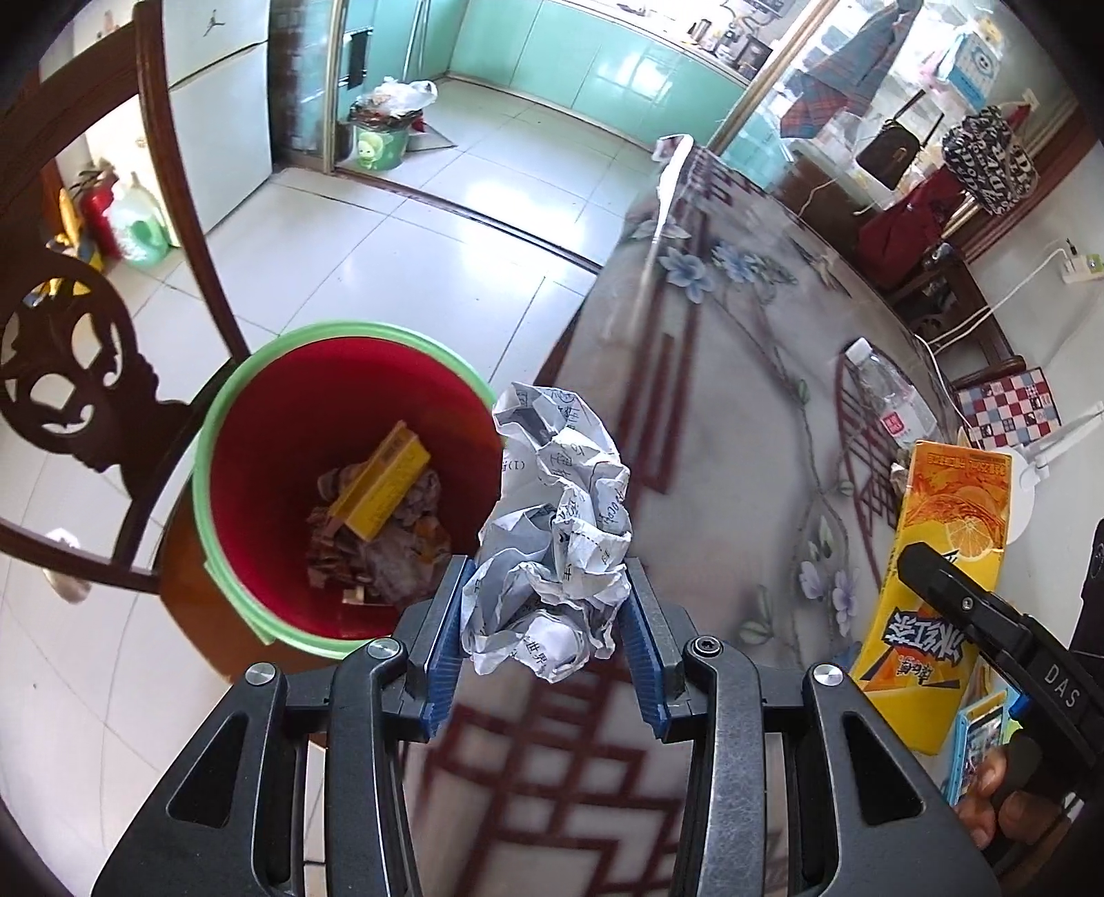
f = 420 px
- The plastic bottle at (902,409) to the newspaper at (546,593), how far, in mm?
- Best guess: 477 mm.
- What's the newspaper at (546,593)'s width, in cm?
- 3.4 cm wide.
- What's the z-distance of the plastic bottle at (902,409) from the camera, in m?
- Depth: 0.342 m.
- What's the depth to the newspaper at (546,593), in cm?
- 8.7 cm from the camera.
